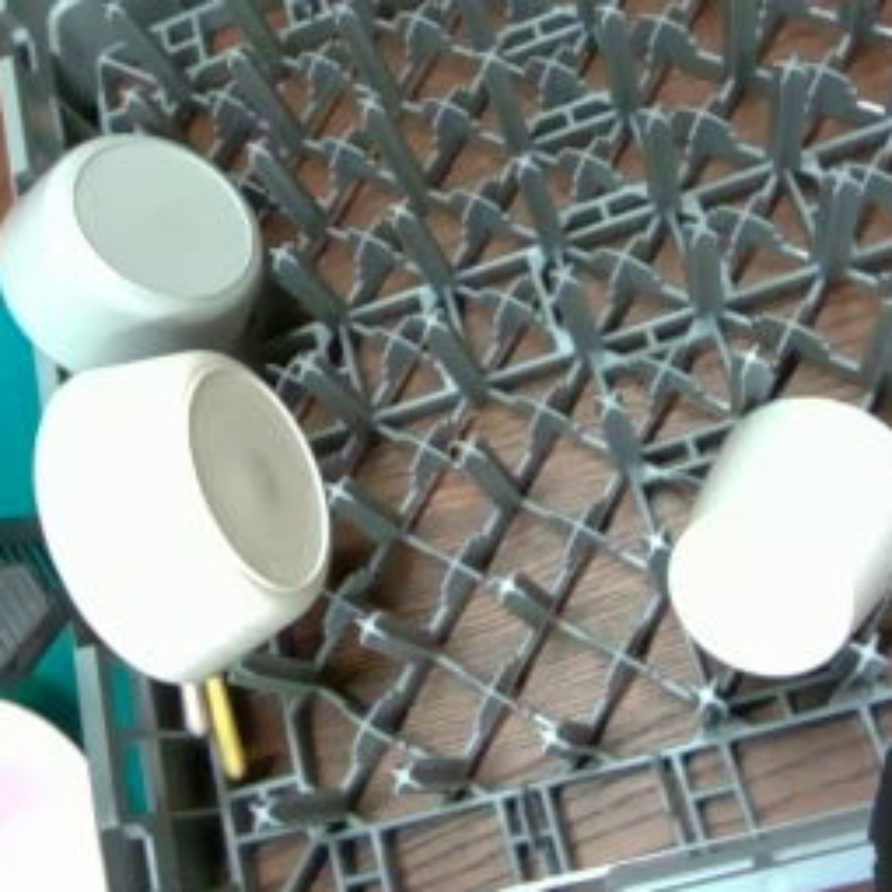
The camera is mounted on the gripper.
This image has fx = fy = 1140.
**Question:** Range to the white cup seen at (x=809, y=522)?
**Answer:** 13.6 inches

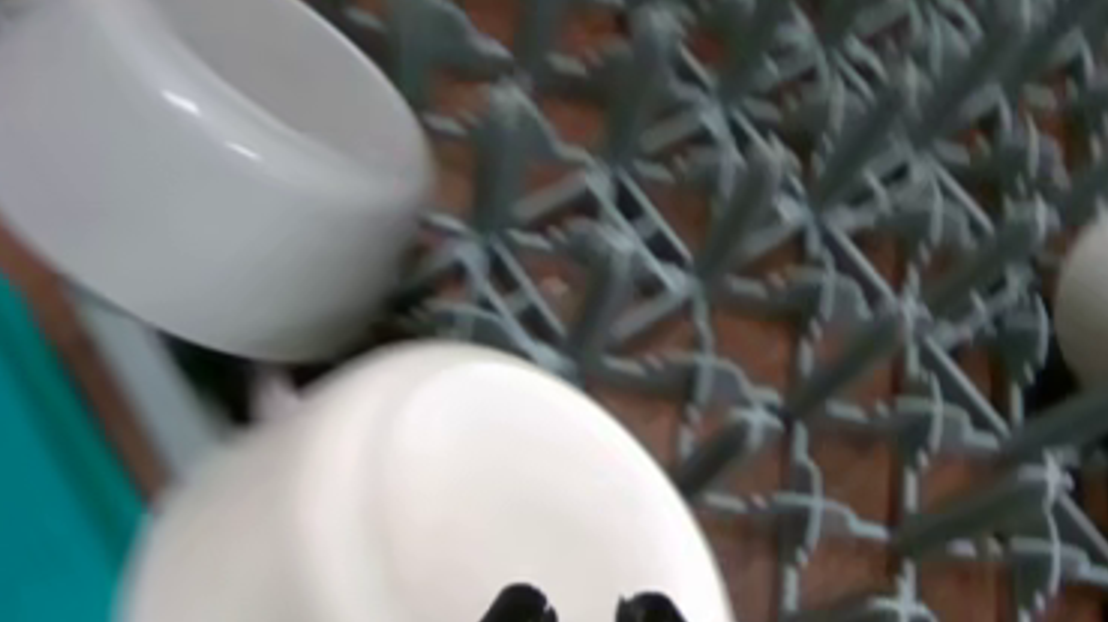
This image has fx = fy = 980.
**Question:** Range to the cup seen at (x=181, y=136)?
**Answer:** 7.8 inches

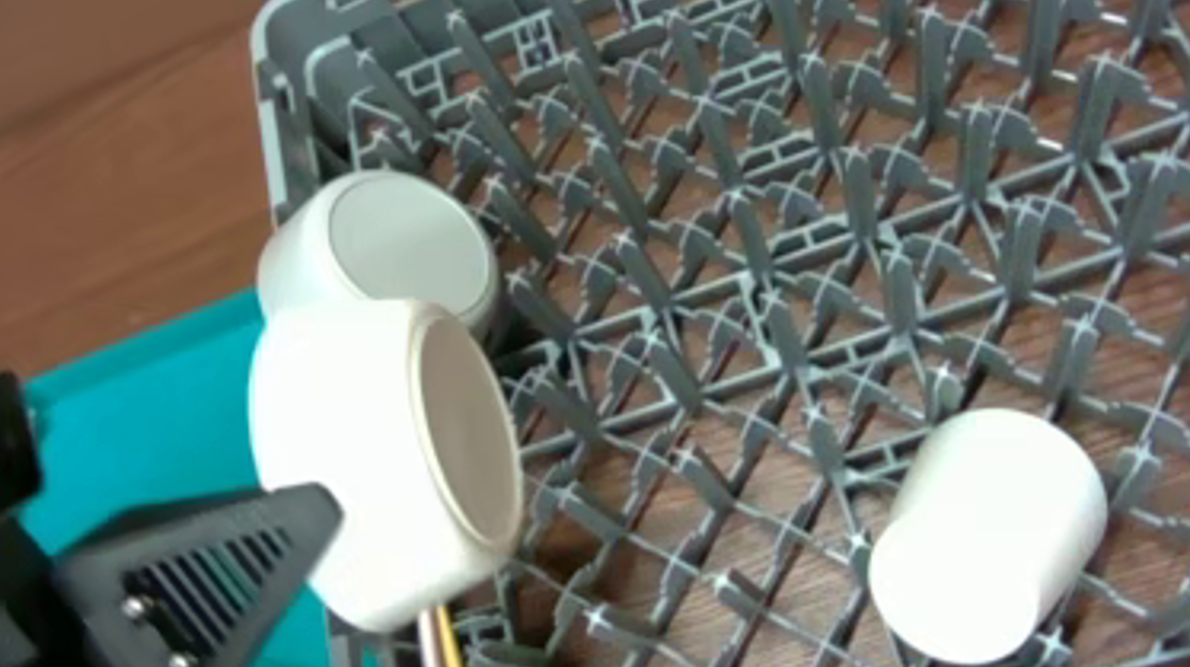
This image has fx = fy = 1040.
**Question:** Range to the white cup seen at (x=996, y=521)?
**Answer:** 13.7 inches

